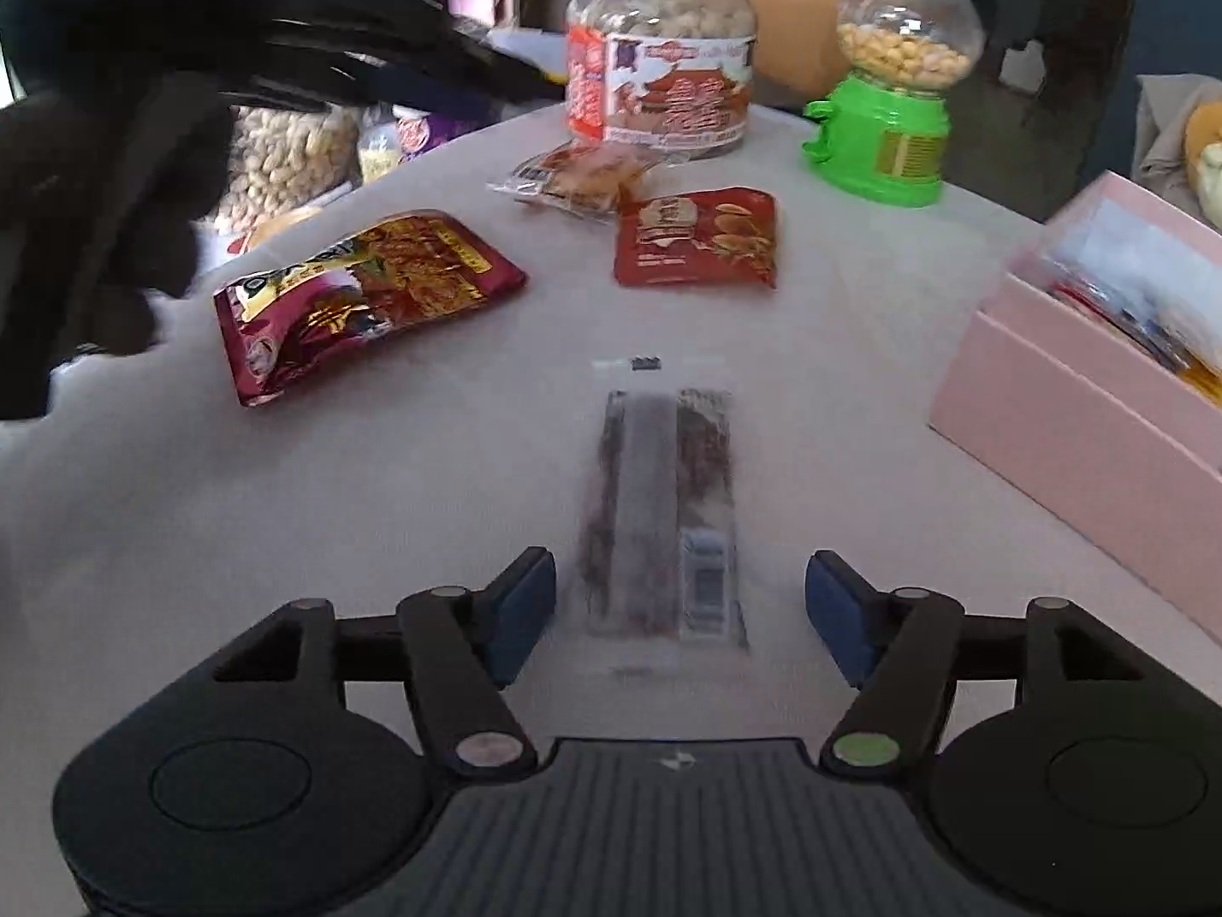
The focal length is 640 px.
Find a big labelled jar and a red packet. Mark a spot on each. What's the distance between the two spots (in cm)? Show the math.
Big labelled jar: pixel (661, 56), depth ≈ 31.8 cm
Red packet: pixel (695, 241), depth ≈ 26.9 cm
Gap in the image plane ≈ 12.5 cm
Depth gap = 31.8 - 26.9 = 4.9 cm
Straight-line distance = √(gap in the image plane² + depth gap²) = √(12.5² + 4.9²) = 13.4 cm
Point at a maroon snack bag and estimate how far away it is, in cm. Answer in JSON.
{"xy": [370, 296], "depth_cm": 23.0}
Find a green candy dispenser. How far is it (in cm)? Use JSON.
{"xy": [892, 116], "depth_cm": 32.5}
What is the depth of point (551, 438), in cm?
20.1
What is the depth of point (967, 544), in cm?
18.0
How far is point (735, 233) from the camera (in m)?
0.27
